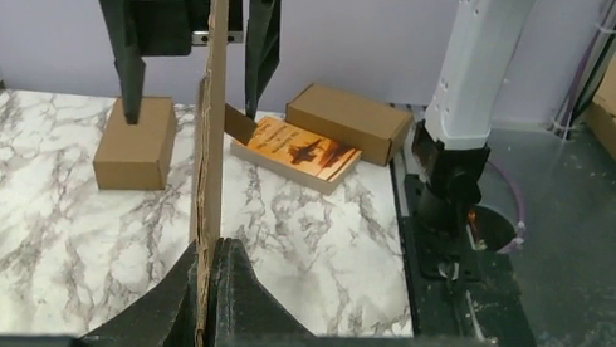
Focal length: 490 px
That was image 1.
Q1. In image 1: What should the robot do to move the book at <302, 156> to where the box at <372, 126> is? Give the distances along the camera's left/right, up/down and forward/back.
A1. 11.0 centimetres to the right / 4.7 centimetres up / 0.9 centimetres forward

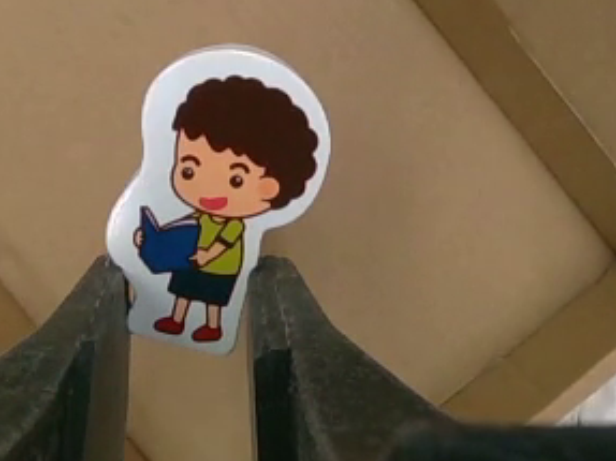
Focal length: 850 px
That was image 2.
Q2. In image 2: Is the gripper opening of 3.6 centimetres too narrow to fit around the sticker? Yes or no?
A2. no

